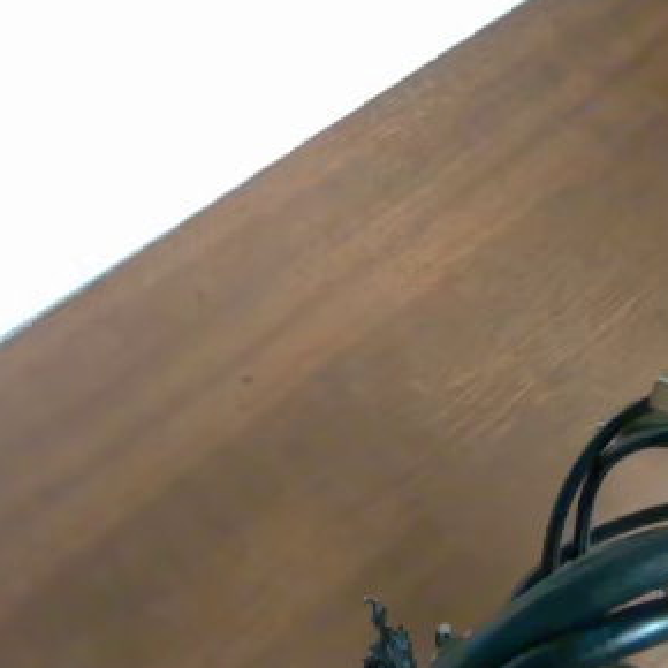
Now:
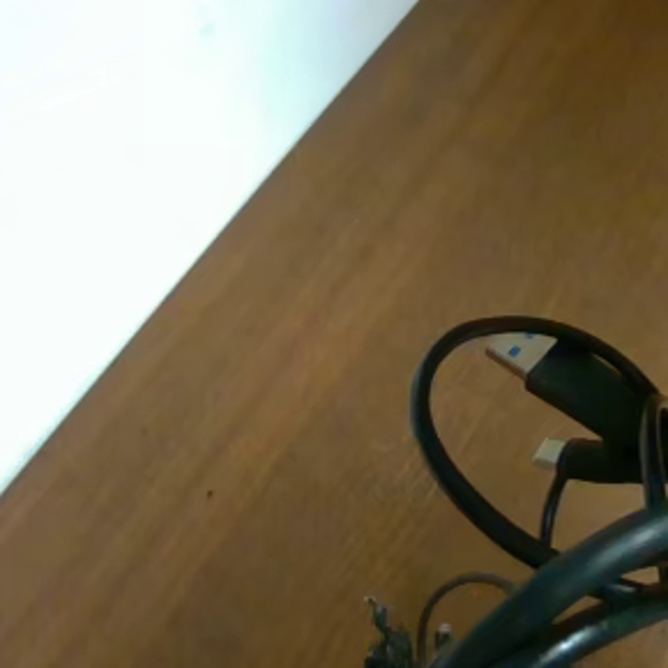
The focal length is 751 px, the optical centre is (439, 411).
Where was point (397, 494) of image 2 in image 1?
[425, 436]
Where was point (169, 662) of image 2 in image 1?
[164, 522]
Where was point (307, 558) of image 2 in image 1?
[323, 468]
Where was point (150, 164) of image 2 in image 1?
[286, 38]
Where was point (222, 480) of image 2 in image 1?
[262, 368]
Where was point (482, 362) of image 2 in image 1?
[547, 341]
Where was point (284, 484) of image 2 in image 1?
[320, 392]
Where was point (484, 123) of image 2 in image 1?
[616, 106]
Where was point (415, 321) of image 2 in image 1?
[491, 277]
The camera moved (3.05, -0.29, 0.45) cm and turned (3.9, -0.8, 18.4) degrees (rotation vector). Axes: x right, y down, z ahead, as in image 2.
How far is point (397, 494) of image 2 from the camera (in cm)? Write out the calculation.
Match in image 1: (425, 436)
Lens distortion: small
Corrected for the turn = (425, 436) rotated by (-3.9, 0.8, -18.4) degrees = (452, 488)
Disparity in x = 452 - 397 = 55 px
Pixels from centre = 452 - 439 = 13 px
Depth = (focal length * move right - pixels from centre * move ahead) / disparity = (751 * 3.05 - 13 * 0.45) / 55 = (2290.55 - 5.85) / 55 = 2284.7 / 55 = 41.5 cm
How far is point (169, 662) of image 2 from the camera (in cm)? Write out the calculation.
Match in image 1: (164, 522)
Lens distortion: small
Corrected for the turn = (164, 522) rotated by (-3.9, 0.8, -18.4) degrees = (229, 654)
Disparity in x = 229 - 169 = 60 px
Pixels from centre = 229 - 439 = -210 px
Depth = (focal length * move right - pixels from centre * move ahead) / disparity = (751 * 3.05 - (-210) * 0.45) / 60 = (2290.55 - (-94.5)) / 60 = 2385.05 / 60 = 39.8 cm
